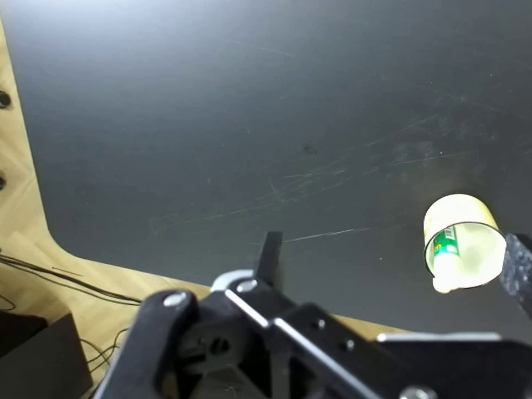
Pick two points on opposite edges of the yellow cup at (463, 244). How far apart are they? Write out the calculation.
True size ≈ 11.8 cm
Endpoints: (453, 194), (473, 287)
Size in the image = √((473 − 453)² + (287 − 194)²) = 95 px
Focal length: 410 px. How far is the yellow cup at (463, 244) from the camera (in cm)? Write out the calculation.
Distance = focal length × true size / size in the image = 410 × 11.8 / 95 = 50.9 cm
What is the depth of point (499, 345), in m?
0.095
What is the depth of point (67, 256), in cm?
173.4
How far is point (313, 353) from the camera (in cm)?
8.3
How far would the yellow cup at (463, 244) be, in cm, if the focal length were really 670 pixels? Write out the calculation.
Distance = focal length × true size / size in the image = 670 × 11.8 / 95 = 83.2 cm
